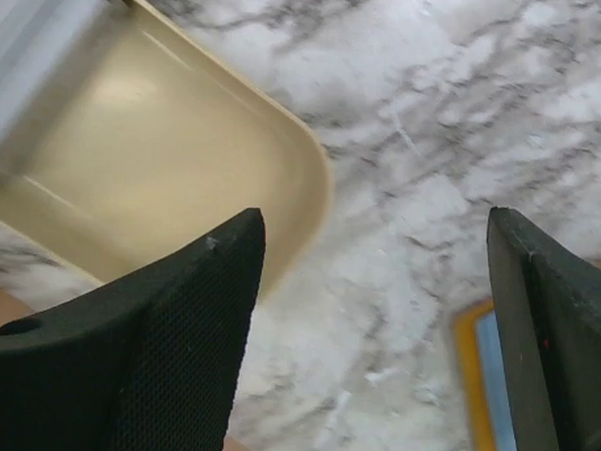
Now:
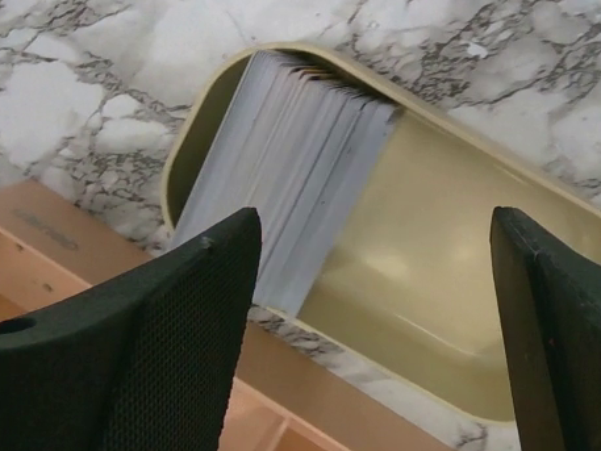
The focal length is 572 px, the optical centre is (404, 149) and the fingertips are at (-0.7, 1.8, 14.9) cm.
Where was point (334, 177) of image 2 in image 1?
[37, 41]
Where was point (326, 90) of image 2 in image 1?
out of view
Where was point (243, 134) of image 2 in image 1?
out of view
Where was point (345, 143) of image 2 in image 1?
[54, 8]
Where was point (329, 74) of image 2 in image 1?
out of view
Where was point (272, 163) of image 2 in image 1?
out of view
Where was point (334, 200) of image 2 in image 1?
[35, 69]
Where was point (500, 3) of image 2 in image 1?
out of view
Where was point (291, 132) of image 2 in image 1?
out of view
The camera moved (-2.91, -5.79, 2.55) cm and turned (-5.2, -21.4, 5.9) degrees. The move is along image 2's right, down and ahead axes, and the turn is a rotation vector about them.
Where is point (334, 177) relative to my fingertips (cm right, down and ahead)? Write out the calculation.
Same point in image 1: (37, 41)
Lens distortion: small
Without the rotation = (37, 41) rotated by (5.2, 21.4, -5.9) degrees = (276, 29)
Shift in y = 29 - 177 = -148 px
Pixels from centre = 29 - 149 = -120 px
Depth = (focal length * move down - pixels from centre * move ahead) / shift = (572 * (-5.79) - (-120) * 2.55) / (-148) = (-3311.88 - (-306)) / (-148) = -3005.88 / (-148) = 20.3 cm
Right of the camera = (x - centre x) * depth / focal length = (334 - 404) * 20.3 / 572 = -2.5 cm
Down from the camera = (y - centre y) * depth / focal length = (177 - 149) * 20.3 / 572 = 1.0 cm
From the fingertips = (right, down, depth) - fingertips = (-2.5, 1.0, 20.3) - (-0.7, 1.8, 14.9) = (-1.8, -0.8, 5.4) cm
Would the fingertips close on that exact spot? no
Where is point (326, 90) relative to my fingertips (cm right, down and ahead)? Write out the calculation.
Same point in image 1: out of view, so can't triangulate
Depth ~ 19.5 cm
Right of the camera = (x - centre x) * depth / focal length = (326 - 404) * 19.5 / 572 = -2.7 cm
Down from the camera = (y - centre y) * depth / focal length = (90 - 149) * 19.5 / 572 = -2.0 cm
From the fingertips = (right, down, depth) - fingertips = (-2.7, -2.0, 19.5) - (-0.7, 1.8, 14.9) = (-2.0, -3.8, 4.6) cm
Would the fingertips close on that exact spot? no
